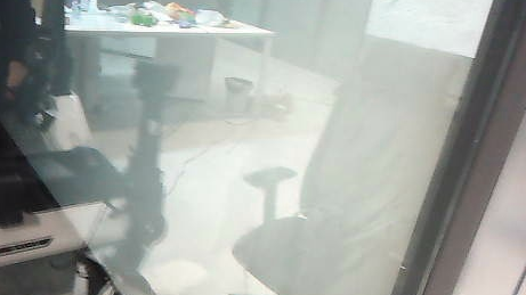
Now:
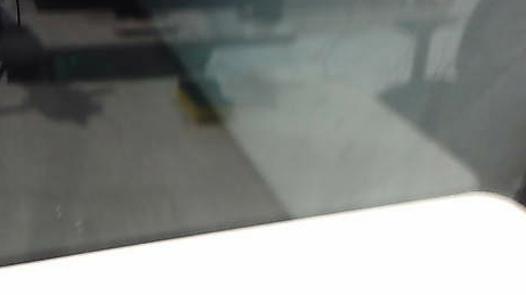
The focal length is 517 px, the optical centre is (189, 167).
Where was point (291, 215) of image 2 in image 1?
out of view
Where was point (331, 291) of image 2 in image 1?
out of view
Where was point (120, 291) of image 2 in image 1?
out of view
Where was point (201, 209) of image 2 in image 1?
out of view
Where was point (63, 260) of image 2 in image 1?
out of view
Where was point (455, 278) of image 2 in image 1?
out of view
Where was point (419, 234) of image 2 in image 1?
out of view
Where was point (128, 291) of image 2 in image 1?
out of view
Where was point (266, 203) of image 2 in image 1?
out of view
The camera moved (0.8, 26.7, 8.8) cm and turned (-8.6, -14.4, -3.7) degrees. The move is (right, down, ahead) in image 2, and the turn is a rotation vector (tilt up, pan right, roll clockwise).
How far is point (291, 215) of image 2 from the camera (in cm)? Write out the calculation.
Match in image 1: out of view, so can't triangulate
Depth by eye ≈ 65.5 cm
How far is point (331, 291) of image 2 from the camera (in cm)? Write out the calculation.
Match in image 1: out of view, so can't triangulate
Depth by eye ≈ 52.6 cm
